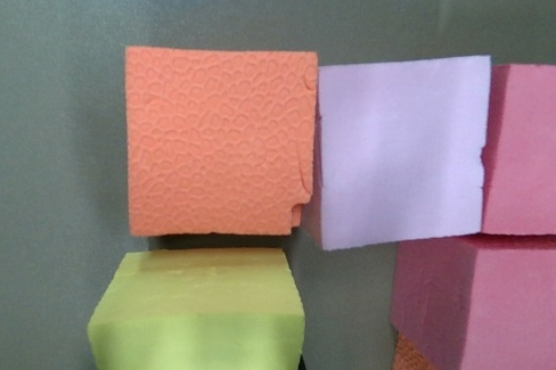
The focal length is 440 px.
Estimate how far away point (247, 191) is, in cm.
14.2
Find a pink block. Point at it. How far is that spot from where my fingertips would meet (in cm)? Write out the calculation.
Where the fingertips would meet: pixel (206, 360), depth ≈ 16.4 cm
Pink block: pixel (540, 153), depth ≈ 14.6 cm
Forward = object depth - fingertip depth = 14.6 - 16.4 = -1.8 cm
Right of the fingertips ≈ 11.3 cm
Down from the fingertips ≈ -7.5 cm
Straight-line distance = √(forward² + right² + down²) = √((-1.8)² + 11.3² + (-7.5)²) = 13.7 cm
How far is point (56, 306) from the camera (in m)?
0.209
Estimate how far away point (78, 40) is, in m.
0.185
